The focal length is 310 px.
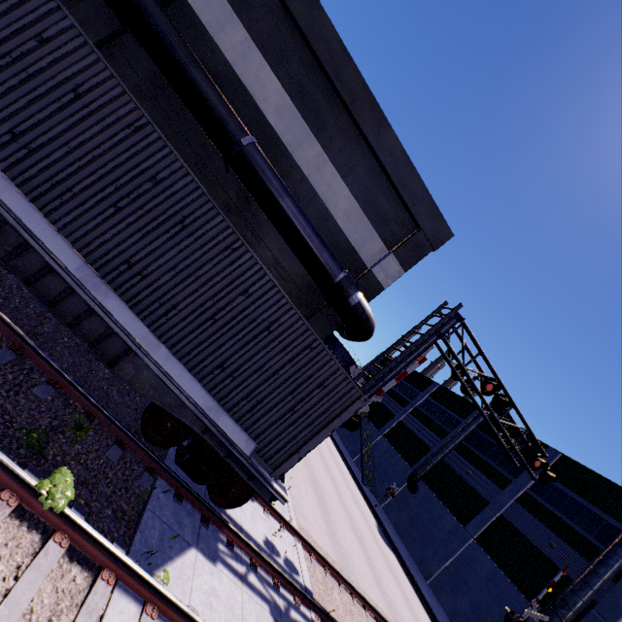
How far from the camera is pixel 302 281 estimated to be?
36.4 ft

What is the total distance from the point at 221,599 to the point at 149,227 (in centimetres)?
648

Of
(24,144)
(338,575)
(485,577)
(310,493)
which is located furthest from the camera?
(485,577)

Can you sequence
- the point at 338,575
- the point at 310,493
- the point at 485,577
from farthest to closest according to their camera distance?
the point at 485,577 → the point at 310,493 → the point at 338,575

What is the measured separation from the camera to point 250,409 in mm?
6355

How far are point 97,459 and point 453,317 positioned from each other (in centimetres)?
1056

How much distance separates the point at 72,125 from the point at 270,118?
21.6 ft

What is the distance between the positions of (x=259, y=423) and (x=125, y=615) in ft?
10.5

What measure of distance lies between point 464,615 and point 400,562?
5.22m

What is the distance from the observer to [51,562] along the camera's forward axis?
347cm

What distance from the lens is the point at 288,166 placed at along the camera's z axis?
1048 centimetres

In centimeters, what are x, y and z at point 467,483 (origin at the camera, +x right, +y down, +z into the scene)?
(1430, 1572, 2834)

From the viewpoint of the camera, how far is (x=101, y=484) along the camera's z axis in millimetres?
4957

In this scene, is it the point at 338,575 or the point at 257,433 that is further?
the point at 338,575

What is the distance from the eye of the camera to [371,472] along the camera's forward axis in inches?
1423

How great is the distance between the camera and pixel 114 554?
3.95 meters

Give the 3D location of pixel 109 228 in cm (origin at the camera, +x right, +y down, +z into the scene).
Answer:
(-349, -142, 539)

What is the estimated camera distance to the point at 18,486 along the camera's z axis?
11.9 ft

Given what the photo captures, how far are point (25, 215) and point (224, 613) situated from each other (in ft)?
23.7

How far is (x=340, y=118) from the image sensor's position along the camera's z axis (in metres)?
10.7

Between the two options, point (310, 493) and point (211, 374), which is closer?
point (211, 374)

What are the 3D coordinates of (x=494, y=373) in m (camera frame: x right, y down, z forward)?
(6.79, 2.32, 11.52)

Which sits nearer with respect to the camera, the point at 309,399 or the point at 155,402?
the point at 155,402
